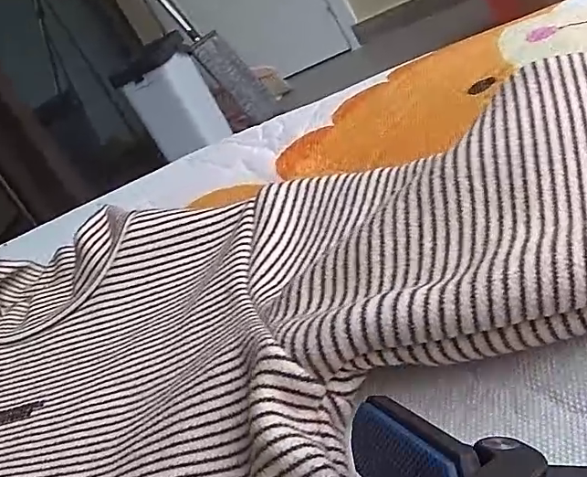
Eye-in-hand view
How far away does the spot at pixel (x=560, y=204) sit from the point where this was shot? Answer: 17.9 cm
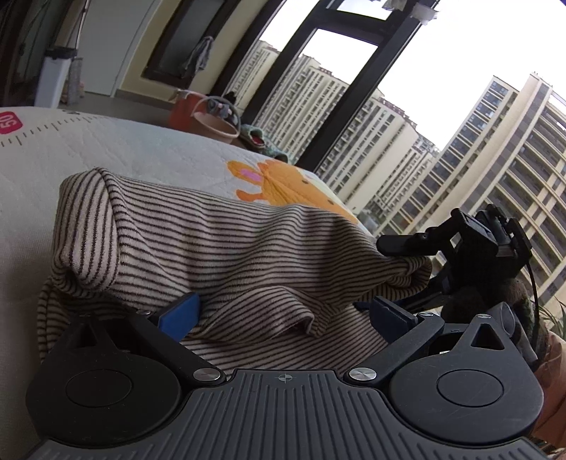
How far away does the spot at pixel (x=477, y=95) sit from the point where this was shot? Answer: 79.5 cm
